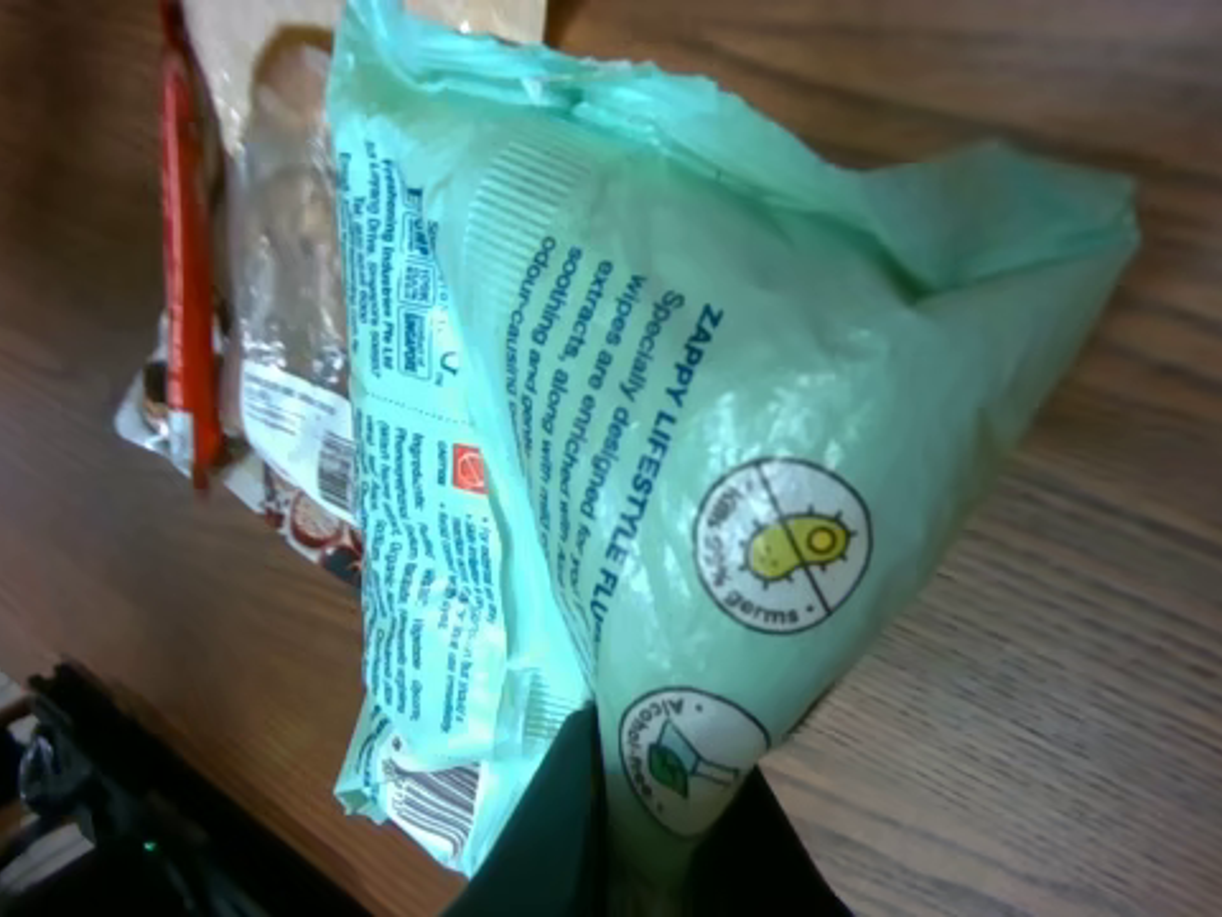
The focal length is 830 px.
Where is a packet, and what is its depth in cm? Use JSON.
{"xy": [726, 492], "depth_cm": 6.6}
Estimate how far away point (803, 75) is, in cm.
16.9
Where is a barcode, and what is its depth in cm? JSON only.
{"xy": [334, 467], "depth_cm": 24.1}
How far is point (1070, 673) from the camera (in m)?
0.175
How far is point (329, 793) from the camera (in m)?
0.358
